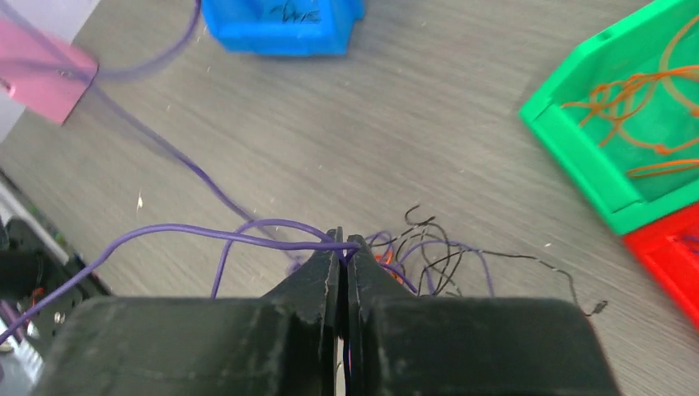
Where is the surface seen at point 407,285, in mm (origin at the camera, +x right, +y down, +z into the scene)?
(50, 76, 315)

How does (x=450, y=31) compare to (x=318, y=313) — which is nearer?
(x=318, y=313)

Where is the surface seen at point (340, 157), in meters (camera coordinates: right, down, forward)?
(-0.011, -0.043, 0.366)

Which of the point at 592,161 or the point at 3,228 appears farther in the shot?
the point at 3,228

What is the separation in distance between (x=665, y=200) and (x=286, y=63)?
1.223ft

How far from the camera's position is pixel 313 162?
374mm

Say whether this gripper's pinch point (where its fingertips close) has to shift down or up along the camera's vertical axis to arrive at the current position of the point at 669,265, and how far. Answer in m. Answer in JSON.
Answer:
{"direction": "down", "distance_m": 0.026}

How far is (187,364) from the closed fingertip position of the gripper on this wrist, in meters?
0.120

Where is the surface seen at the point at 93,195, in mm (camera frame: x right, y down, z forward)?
(-340, -6, 465)

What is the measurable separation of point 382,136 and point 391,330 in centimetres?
33.2

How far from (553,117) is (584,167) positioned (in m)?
0.043

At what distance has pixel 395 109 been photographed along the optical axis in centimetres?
36.0

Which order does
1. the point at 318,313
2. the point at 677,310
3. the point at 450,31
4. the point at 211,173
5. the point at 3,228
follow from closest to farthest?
the point at 318,313
the point at 677,310
the point at 450,31
the point at 211,173
the point at 3,228

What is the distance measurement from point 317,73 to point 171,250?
0.259 m

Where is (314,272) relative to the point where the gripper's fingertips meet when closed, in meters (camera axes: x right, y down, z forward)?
(-0.007, 0.003, -0.052)

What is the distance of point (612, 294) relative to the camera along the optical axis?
267 mm

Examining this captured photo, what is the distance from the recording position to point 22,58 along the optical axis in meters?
0.458

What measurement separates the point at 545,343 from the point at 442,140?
32.0 centimetres

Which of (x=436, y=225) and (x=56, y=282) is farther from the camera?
(x=56, y=282)

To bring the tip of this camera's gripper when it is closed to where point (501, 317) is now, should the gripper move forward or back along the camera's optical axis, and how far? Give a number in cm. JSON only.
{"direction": "back", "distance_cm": 11.6}

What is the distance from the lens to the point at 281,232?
1.202 feet

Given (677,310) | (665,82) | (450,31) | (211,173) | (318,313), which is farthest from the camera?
(211,173)

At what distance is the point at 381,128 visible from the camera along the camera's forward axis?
359 millimetres

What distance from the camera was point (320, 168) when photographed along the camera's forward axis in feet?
1.213

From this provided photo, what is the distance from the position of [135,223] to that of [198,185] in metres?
0.097

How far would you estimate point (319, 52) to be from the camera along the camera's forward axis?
1.223 feet

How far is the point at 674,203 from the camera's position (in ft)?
0.714
